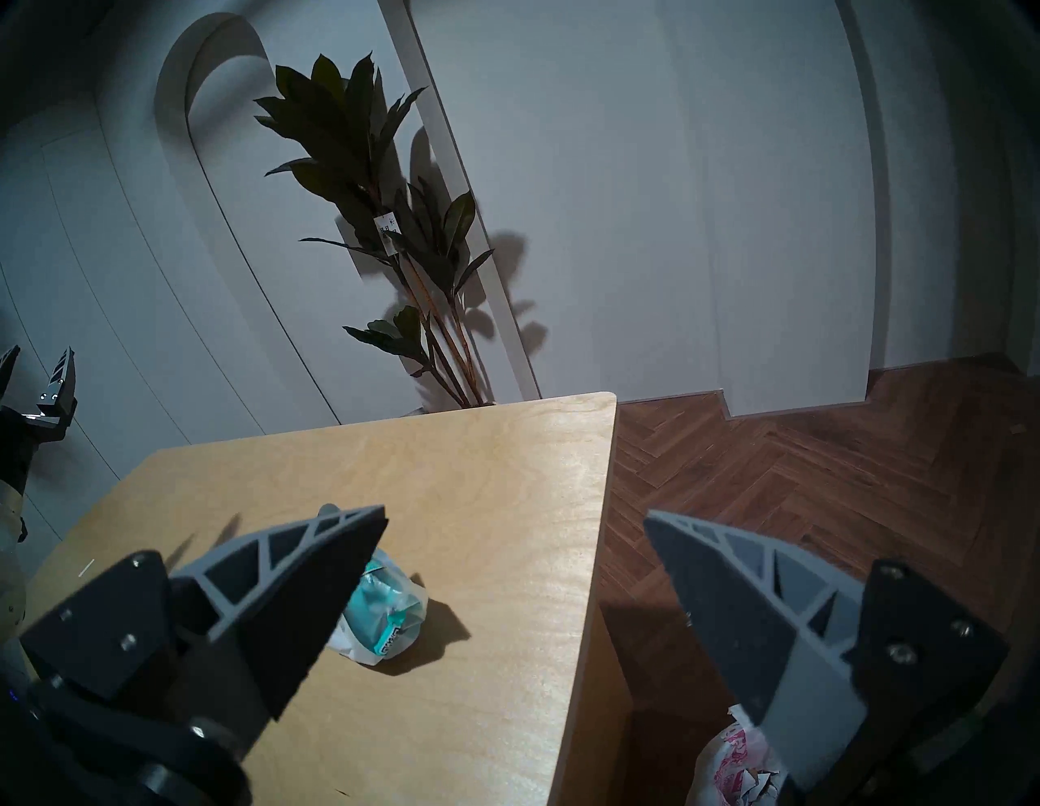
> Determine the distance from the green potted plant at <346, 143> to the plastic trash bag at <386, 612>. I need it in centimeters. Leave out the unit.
126.2
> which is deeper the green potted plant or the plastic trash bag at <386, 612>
green potted plant
